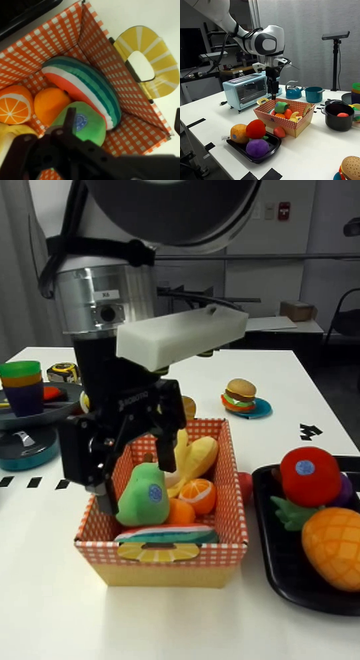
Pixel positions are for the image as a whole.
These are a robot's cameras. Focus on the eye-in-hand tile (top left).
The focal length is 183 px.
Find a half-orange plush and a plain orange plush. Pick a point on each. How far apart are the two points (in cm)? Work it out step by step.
Half-orange plush: at (12, 106), depth: about 23.4 cm
Plain orange plush: at (52, 103), depth: about 23.1 cm
Difference across the image: about 5.2 cm
Depth difference = 23.4 - 23.1 = 0.3 cm
Distance = sqrt(difference across the image^2 + depth difference^2) = sqrt(5.2^2 + 0.3^2) = 5.2 cm
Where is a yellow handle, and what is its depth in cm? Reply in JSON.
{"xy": [163, 65], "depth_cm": 18.4}
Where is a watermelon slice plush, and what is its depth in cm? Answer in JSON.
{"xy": [88, 87], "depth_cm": 21.8}
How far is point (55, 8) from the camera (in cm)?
26.5
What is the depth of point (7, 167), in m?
0.086
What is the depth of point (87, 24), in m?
0.195
